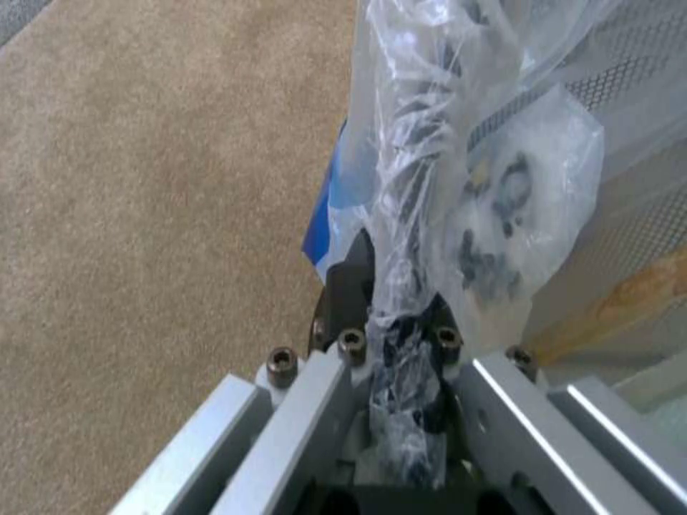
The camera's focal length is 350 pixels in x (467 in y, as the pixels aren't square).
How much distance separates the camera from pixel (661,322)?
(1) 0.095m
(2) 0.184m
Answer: 2
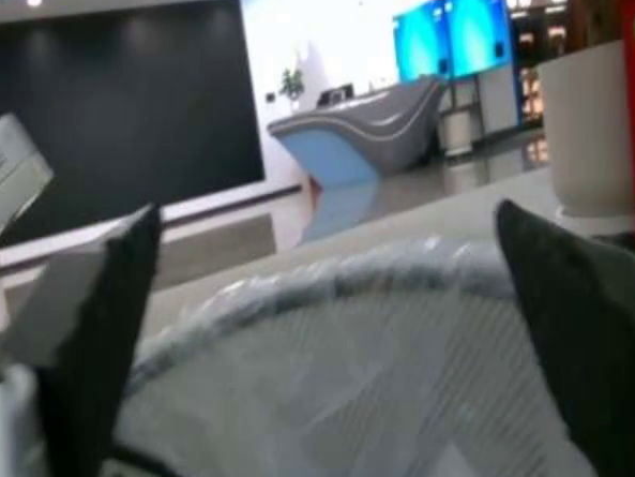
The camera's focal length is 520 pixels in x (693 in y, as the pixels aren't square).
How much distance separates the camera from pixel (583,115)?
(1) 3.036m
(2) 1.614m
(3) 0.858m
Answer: 2
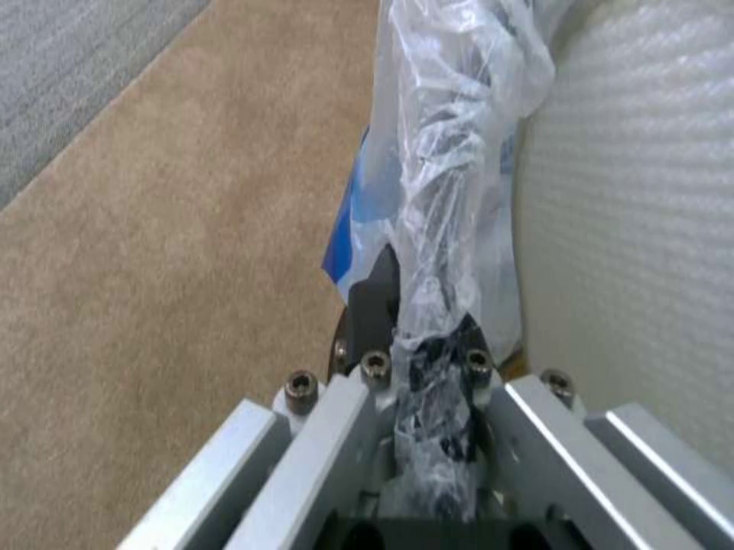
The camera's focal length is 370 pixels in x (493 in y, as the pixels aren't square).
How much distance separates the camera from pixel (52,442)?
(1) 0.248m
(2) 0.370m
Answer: 2
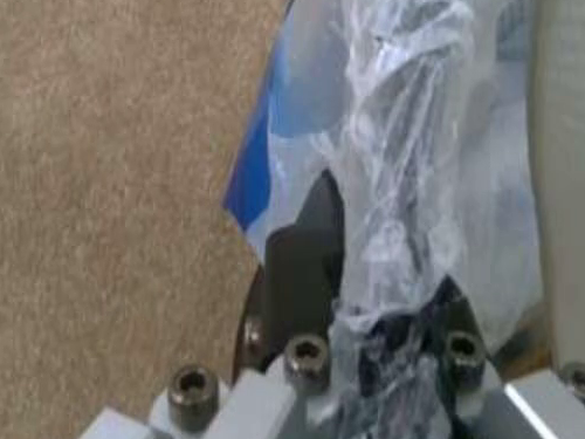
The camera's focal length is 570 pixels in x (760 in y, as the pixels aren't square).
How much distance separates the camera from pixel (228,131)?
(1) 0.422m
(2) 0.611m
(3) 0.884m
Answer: 1
